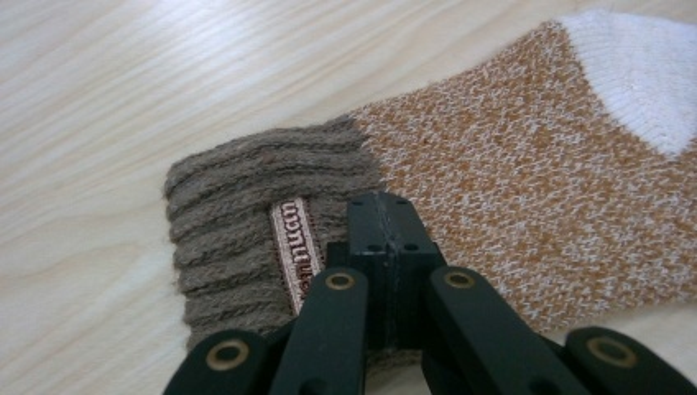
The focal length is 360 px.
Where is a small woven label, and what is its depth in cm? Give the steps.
Position in the image: (298, 247)
Edge pixels: (279, 259), (318, 250)
Size in pixels = sqrt((318 - 279)^2 + (259 - 250)^2) = 40 px
Actual size ≈ 1.1 cm
Distance from the camera = focal length * actual size / size in pixels = 360 * 1.1 / 40 = 9.9 cm
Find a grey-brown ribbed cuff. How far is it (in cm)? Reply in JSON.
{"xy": [239, 223], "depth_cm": 10.4}
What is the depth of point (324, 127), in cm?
13.8
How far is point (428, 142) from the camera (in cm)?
13.3
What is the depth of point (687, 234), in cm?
9.2
